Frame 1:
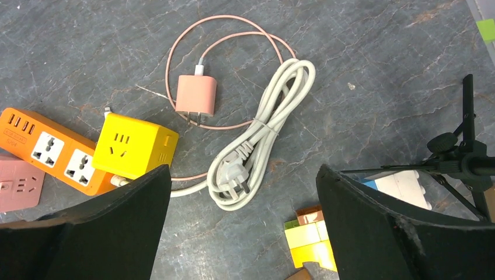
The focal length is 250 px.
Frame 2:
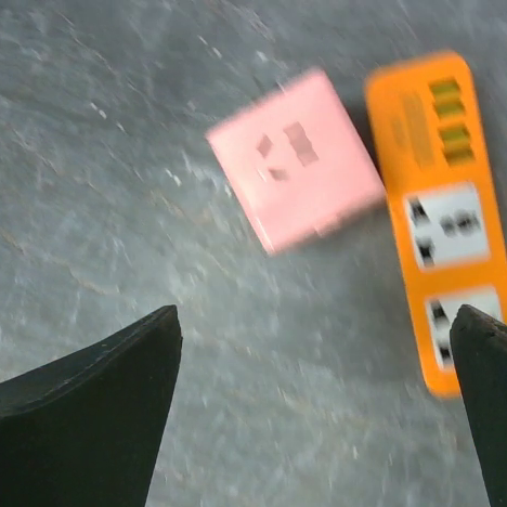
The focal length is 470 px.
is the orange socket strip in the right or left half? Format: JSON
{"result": "right"}
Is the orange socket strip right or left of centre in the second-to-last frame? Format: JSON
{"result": "left"}
